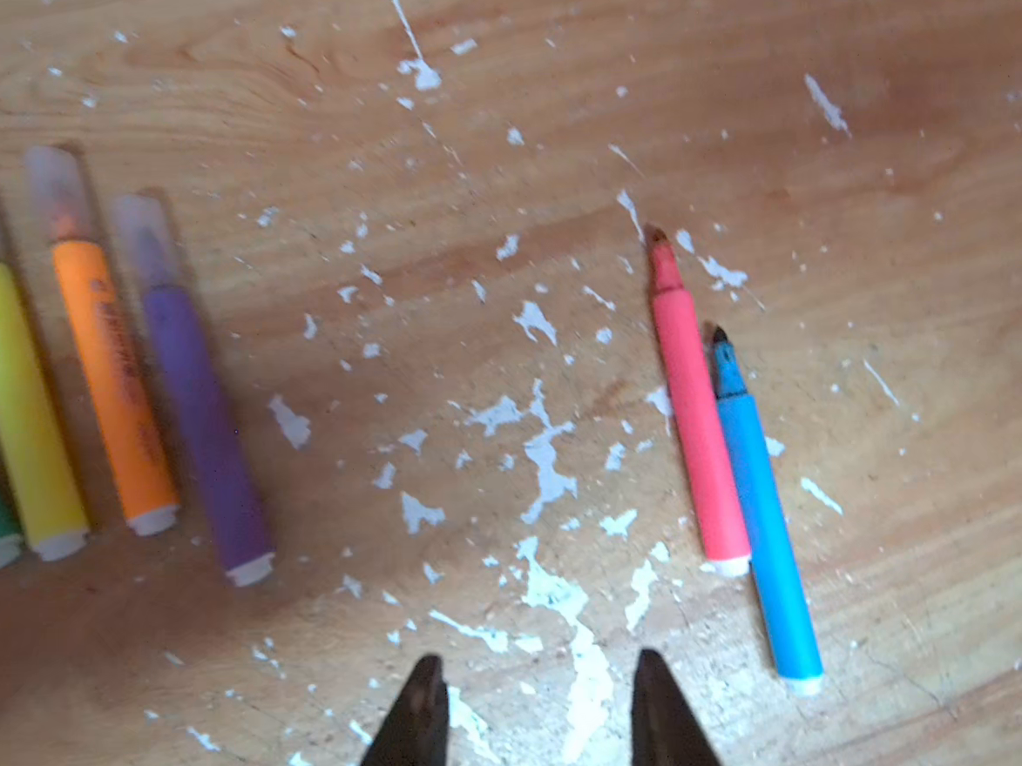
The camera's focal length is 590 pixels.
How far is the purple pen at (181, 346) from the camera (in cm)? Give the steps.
Actual size ≈ 13.6 cm
Edges: (133, 195), (256, 582)
Size in pixels = √((256 - 133)² + (582 - 195)²) = 406 px
Depth = focal length × actual size / size in pixels = 590 × 13.6 / 406 = 19.8 cm
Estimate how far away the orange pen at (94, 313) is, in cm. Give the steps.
Actual size ≈ 13.5 cm
Edges: (46, 147), (158, 531)
Size in pixels = √((158 - 46)² + (531 - 147)²) = 400 px
Depth = focal length × actual size / size in pixels = 590 × 13.5 / 400 = 19.9 cm
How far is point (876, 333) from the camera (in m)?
0.24
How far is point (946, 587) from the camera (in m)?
0.23
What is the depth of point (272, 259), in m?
0.22
